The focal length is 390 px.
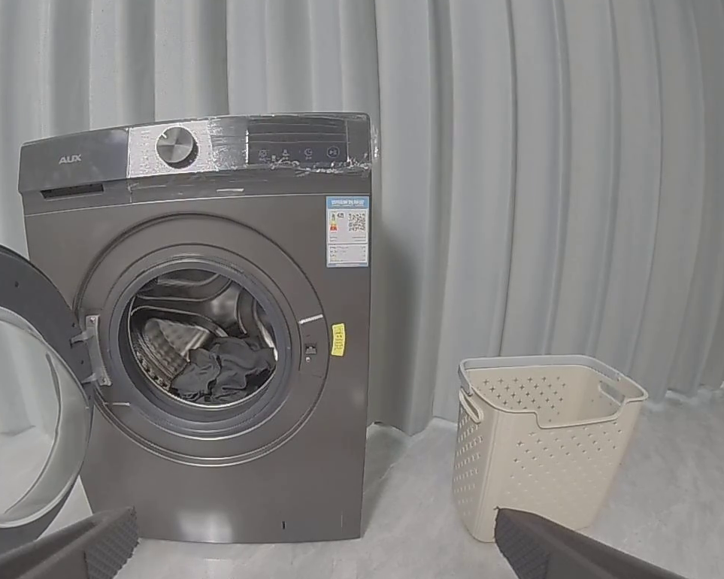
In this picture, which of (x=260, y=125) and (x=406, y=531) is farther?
(x=406, y=531)

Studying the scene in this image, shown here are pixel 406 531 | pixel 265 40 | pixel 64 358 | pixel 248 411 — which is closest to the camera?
pixel 64 358

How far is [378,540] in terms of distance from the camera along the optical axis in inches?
30.08

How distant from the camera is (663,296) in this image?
123.3 cm

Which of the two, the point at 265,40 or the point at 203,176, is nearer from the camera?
the point at 203,176

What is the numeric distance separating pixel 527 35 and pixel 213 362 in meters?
1.199

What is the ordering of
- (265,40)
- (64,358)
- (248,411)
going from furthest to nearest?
(265,40)
(248,411)
(64,358)

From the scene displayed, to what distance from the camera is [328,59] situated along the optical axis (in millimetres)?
955

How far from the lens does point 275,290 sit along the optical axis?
61.5cm

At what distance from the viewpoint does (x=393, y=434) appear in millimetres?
1202

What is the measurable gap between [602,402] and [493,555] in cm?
43.8

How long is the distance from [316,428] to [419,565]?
37.9cm

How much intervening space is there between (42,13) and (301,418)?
1.276 metres

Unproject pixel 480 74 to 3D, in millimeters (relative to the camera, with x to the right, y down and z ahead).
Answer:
(338, -595, 1009)

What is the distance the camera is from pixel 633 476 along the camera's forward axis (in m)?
0.949

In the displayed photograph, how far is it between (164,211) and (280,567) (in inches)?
28.23

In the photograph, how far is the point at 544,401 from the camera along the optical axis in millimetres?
943

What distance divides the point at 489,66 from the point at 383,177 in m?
0.435

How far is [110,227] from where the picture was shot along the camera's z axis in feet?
1.771

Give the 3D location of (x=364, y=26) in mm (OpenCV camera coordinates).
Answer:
(23, -694, 934)

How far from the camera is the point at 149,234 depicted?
0.560 meters

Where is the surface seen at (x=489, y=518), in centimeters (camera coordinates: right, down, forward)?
(28.1, 47.6, 73.8)

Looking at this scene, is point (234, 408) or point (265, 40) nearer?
point (234, 408)
